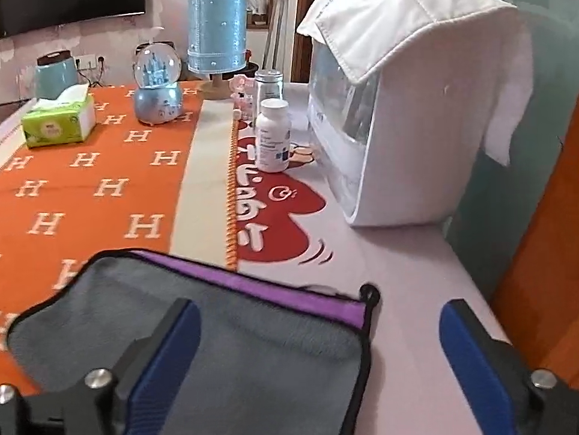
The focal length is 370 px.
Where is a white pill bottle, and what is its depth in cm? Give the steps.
Position in the image: (273, 127)
Edges: (272, 98), (272, 172)
Size in pixels = 172 - 98 = 74 px
Physical size ≈ 10.8 cm
Distance from the camera = focal length × physical size / size in pixels = 370 × 10.8 / 74 = 54.0 cm
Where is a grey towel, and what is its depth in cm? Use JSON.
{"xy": [259, 423], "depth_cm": 22.5}
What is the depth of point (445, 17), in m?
0.27
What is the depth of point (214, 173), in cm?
52.1
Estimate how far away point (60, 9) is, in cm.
154.0
